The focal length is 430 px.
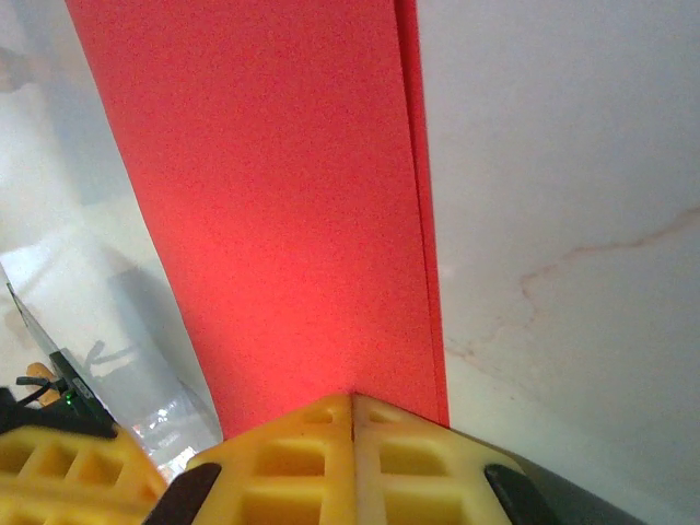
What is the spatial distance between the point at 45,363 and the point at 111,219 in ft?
1.783

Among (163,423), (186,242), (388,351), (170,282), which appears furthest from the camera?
(163,423)

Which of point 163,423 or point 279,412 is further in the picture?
point 163,423

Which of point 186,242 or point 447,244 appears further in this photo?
point 186,242

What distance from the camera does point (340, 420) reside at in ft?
0.255

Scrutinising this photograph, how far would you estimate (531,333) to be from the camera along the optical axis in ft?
0.188

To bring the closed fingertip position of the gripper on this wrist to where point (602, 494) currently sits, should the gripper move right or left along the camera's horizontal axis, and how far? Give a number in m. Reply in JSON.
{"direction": "right", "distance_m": 0.034}

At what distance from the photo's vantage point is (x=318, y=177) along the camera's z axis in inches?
2.88

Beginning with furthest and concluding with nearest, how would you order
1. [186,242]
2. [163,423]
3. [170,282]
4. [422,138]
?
[163,423], [170,282], [186,242], [422,138]

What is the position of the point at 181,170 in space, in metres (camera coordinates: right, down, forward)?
(-0.043, -0.024, 0.110)

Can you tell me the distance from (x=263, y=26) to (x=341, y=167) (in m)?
0.027

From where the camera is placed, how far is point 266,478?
0.198 feet

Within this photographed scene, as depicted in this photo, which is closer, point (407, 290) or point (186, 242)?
point (407, 290)

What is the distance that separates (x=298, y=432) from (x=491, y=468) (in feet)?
0.103

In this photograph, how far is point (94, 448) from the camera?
0.426ft

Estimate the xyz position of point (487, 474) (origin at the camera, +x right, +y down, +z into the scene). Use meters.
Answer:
(0.020, 0.030, 0.061)

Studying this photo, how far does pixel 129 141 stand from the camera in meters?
0.127

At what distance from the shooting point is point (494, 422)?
68 millimetres

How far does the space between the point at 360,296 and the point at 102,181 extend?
5.05 inches

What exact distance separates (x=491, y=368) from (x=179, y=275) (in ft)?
0.351

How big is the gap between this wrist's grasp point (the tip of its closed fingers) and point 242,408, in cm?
6.7

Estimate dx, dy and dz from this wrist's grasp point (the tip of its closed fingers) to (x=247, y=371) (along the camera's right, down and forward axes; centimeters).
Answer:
(-3.2, -0.1, 3.6)

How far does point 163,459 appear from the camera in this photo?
11.15 inches

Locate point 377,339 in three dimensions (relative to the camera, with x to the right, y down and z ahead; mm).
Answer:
(5, 14, 78)

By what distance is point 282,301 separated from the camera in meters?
0.098

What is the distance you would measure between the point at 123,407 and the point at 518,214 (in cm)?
35.0

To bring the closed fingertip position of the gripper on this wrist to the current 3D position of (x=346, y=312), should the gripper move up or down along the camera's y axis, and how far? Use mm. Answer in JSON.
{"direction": "up", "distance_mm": 24}
